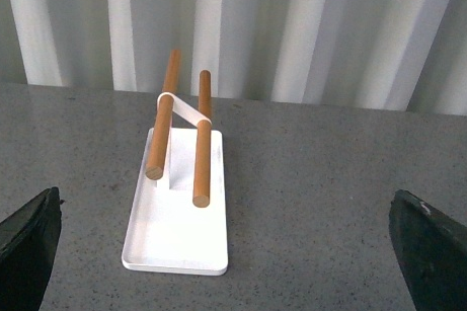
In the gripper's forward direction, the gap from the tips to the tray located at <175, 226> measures 26 centimeters.
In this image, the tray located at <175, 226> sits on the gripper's left.
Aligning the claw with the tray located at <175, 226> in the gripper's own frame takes 2 centimeters left and 26 centimeters down.
